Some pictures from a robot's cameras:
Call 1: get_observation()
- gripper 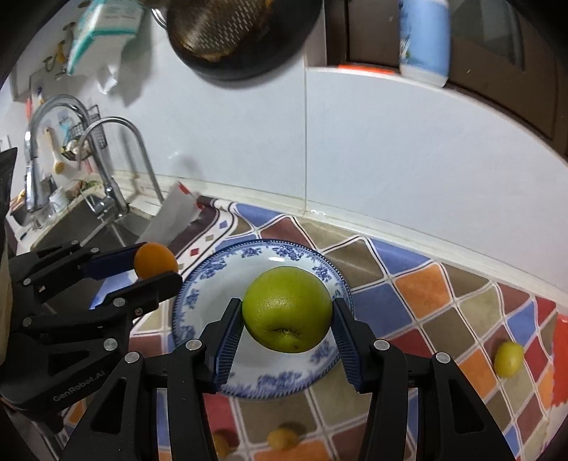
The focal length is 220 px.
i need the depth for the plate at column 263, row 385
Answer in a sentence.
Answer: It's about 18.0 centimeters away.
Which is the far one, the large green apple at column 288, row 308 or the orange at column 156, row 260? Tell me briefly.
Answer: Farther: the orange
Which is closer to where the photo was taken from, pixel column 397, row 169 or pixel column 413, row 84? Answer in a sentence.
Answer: Pixel column 413, row 84 is closer.
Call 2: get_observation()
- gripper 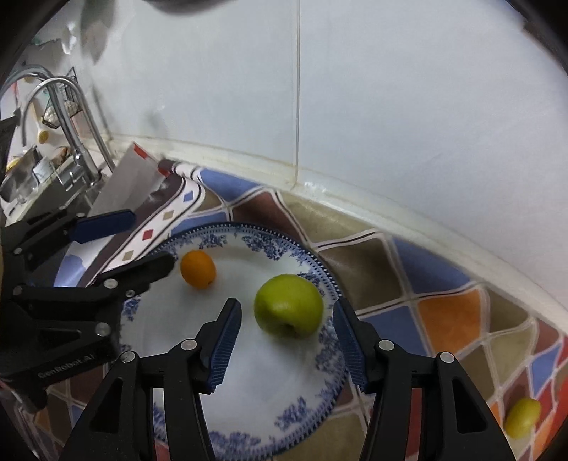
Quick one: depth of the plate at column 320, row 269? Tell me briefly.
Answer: About 18.6 centimeters from the camera.
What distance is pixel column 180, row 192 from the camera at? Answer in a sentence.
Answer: Pixel column 180, row 192 sits about 27.0 centimeters away.
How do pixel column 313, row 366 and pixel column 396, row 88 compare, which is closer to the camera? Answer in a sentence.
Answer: The nearer one is pixel column 396, row 88.
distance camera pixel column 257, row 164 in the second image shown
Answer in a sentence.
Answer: Pixel column 257, row 164 in the second image shown sits about 21.9 centimeters away.
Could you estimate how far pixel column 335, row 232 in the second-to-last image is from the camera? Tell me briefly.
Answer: 29.5 centimeters or so.
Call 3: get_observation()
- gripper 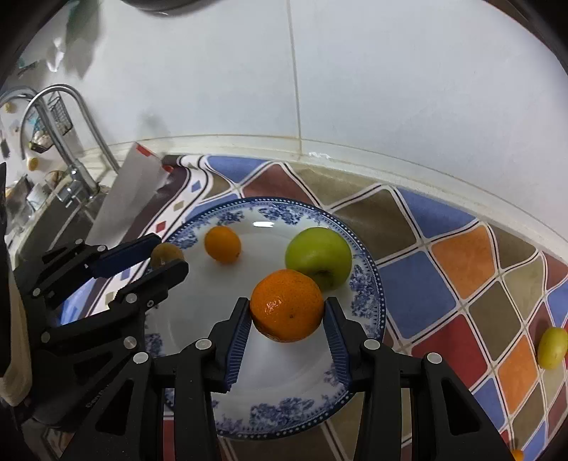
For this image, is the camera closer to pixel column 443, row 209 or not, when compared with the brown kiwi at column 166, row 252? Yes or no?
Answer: no
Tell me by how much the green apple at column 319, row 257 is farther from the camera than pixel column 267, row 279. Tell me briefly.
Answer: Roughly 3.1 centimeters farther from the camera.
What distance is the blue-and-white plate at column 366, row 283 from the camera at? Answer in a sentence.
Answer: The blue-and-white plate at column 366, row 283 sits about 16.3 centimeters away.
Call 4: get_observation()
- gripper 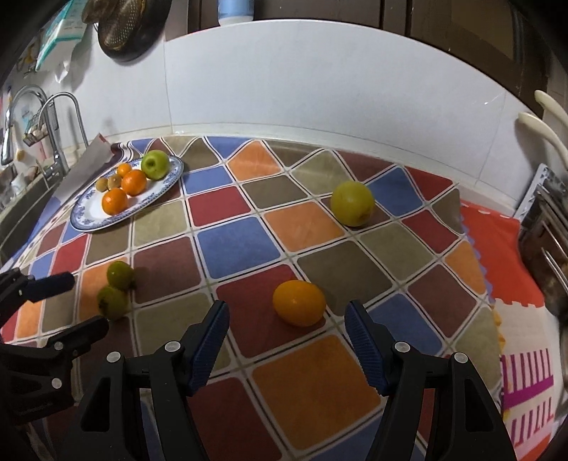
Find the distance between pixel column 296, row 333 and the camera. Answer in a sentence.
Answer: It's roughly 15.3 centimeters from the lens.
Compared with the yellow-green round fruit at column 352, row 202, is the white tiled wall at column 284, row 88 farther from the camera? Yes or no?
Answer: yes
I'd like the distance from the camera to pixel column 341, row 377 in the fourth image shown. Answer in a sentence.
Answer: That's 12.8 centimeters.
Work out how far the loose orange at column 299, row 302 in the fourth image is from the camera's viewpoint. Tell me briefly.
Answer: 14.3 centimeters, roughly.
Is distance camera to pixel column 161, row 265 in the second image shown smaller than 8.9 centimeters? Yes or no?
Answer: no
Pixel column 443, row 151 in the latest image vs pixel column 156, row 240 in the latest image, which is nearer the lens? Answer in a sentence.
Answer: It looks like pixel column 156, row 240 in the latest image is nearer.
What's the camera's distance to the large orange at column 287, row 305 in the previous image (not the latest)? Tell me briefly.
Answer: 10.1 centimeters or so.
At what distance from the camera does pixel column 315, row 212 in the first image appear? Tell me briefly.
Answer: Estimated at 31.8 centimeters.
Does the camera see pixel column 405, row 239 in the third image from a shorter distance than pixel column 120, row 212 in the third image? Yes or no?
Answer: yes
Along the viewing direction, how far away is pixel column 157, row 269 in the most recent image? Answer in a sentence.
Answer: That's 18.4 centimeters.
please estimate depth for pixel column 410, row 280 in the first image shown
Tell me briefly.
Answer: 26.1 centimeters from the camera.
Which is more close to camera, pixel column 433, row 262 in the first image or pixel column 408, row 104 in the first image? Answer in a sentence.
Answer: It looks like pixel column 408, row 104 in the first image is nearer.
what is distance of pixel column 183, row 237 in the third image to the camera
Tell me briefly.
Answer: Looks like 20.9 centimeters.
